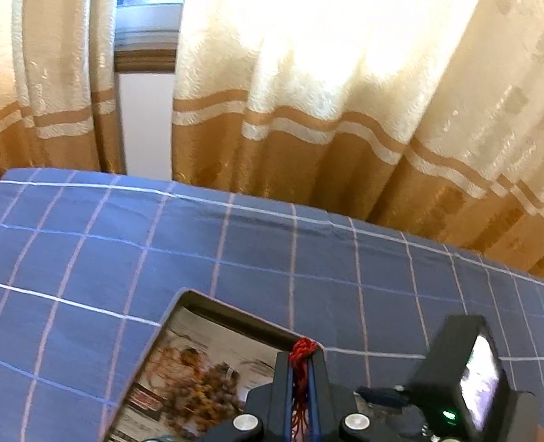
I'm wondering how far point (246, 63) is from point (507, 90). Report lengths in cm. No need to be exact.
My estimate is 61 centimetres.
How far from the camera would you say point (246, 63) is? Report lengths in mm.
Maybe 639 millimetres.
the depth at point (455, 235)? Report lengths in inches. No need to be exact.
Point (455, 235) sits about 34 inches away.
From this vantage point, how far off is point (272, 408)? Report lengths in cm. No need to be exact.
8 centimetres, roughly.
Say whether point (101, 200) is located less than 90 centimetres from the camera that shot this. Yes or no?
Yes.
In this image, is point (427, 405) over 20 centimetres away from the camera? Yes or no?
No.
